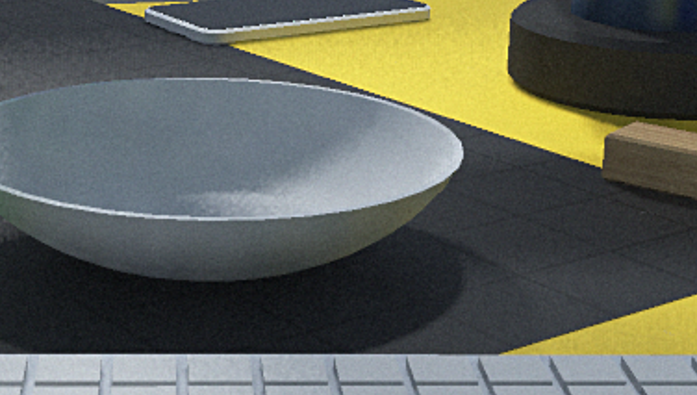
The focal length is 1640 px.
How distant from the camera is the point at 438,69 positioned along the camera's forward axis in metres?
0.82

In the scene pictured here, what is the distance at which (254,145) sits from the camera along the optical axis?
0.61 m

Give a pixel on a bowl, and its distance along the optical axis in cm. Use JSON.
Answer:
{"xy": [204, 173], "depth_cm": 60.7}

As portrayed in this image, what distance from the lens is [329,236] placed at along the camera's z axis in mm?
487

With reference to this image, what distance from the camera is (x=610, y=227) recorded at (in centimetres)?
59.1

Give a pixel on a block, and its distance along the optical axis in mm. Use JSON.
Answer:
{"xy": [694, 165], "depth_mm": 621}

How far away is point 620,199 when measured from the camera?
0.62 metres

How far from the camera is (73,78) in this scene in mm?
769

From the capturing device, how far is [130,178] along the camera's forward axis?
597 millimetres

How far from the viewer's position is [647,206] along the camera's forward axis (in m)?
0.61
